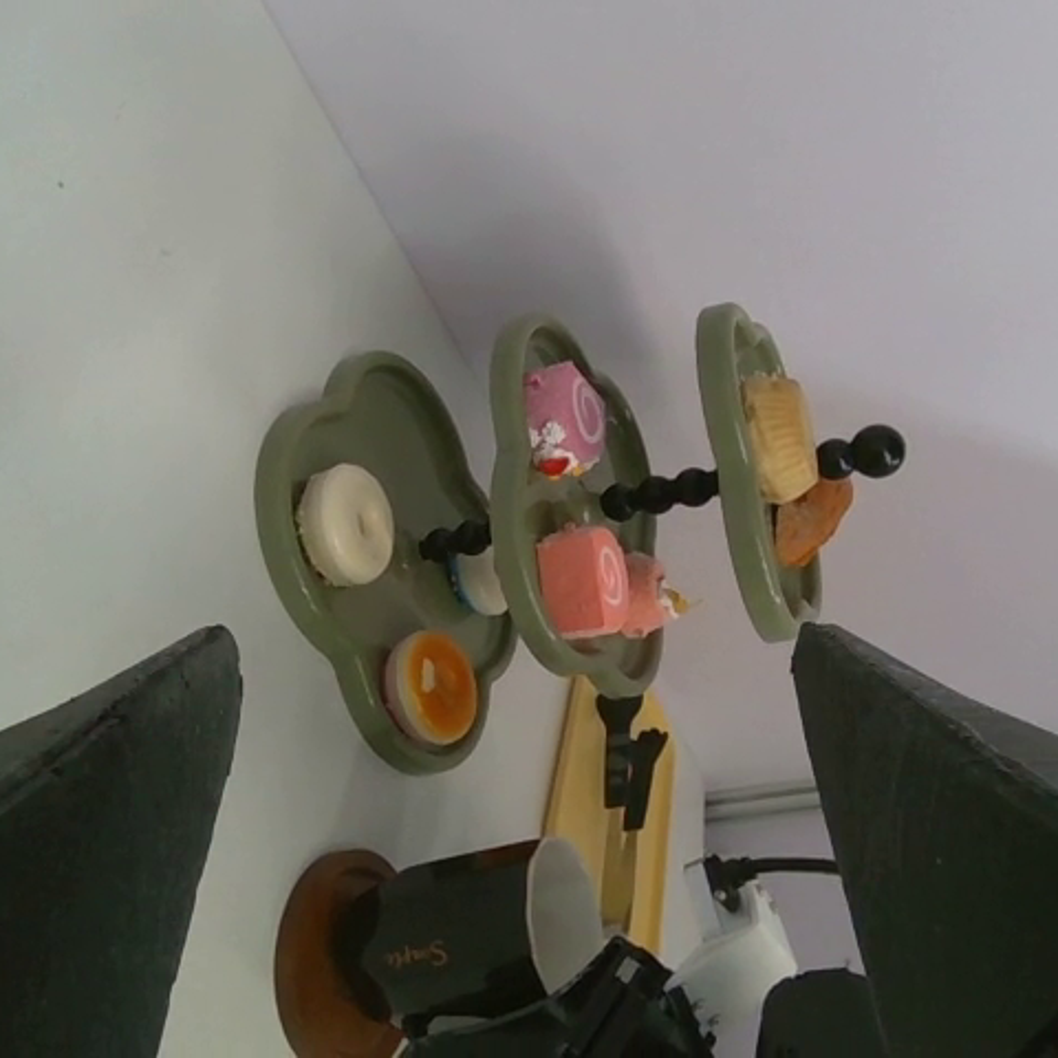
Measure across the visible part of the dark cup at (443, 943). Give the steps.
Real size ≈ 12.8 cm
Edges: (343, 967), (598, 908)
Size in pixels = √((598 − 343)² + (967 − 908)²) = 262 px
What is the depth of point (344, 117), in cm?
68.8
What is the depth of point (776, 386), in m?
0.483
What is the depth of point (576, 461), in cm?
52.2
